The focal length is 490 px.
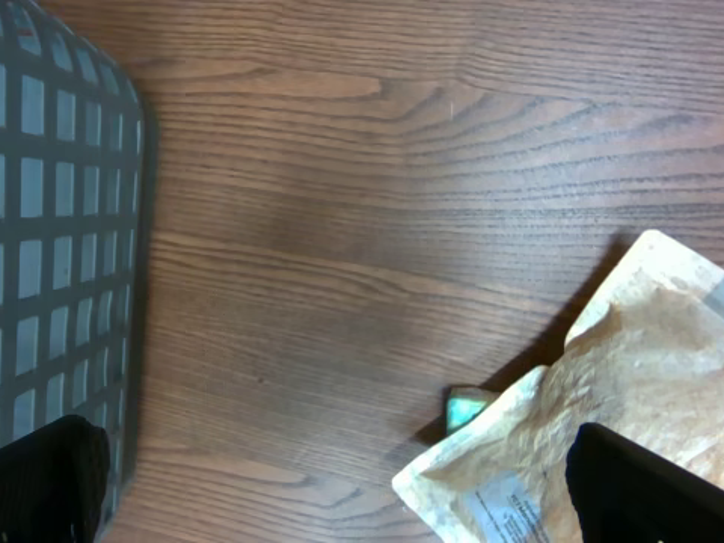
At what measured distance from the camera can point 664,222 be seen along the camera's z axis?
1.019 ft

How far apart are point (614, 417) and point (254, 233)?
24.3 centimetres

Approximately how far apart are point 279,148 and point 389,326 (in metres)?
0.14

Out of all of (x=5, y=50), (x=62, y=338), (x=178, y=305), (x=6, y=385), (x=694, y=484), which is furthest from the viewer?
(x=178, y=305)

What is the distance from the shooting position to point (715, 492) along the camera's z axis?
7.0 cm

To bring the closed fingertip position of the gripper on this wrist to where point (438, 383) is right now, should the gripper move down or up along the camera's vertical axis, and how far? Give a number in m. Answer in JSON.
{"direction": "down", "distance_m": 0.043}

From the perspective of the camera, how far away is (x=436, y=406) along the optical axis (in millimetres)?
341

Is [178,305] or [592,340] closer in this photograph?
[592,340]

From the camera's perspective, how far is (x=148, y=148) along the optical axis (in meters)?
0.33

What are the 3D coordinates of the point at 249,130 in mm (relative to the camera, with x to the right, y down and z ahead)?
(-78, -97, 334)

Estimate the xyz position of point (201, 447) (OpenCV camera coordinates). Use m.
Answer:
(-0.123, 0.135, 0.367)

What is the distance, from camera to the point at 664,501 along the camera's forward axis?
0.236 feet

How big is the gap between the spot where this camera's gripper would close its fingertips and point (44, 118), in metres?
0.20

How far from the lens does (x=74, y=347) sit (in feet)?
0.84

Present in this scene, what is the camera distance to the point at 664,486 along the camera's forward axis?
72mm

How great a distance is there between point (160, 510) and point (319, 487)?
0.439 feet

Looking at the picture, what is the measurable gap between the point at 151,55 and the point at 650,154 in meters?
0.34

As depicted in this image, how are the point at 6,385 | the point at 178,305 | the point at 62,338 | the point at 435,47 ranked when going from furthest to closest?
the point at 178,305 > the point at 435,47 > the point at 62,338 > the point at 6,385

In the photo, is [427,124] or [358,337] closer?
[427,124]

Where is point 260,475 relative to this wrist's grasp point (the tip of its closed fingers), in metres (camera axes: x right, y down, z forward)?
(-0.070, 0.120, 0.270)

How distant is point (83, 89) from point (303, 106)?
5.43 inches

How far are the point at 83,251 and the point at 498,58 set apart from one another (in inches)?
10.61

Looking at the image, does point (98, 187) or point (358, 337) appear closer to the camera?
point (98, 187)

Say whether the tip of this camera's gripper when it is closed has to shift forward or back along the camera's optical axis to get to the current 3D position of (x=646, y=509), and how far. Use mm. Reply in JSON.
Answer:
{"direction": "back", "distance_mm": 19}

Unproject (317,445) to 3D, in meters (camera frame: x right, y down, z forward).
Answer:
(-0.033, 0.127, 0.356)

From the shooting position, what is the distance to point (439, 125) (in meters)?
0.32

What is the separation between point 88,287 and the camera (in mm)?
261
